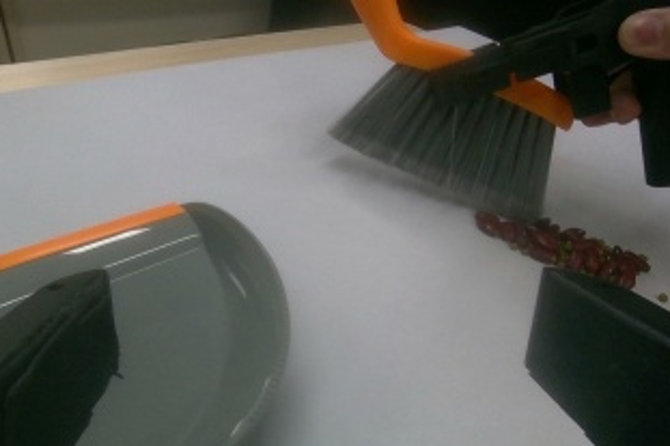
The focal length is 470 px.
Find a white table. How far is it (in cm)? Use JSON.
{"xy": [143, 141], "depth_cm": 31.3}
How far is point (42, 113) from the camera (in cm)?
32.3
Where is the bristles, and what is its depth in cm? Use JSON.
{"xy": [451, 134], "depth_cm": 28.2}
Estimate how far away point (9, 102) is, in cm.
32.8
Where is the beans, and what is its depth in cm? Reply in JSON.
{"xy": [561, 246], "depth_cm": 27.5}
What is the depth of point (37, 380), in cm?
6.5
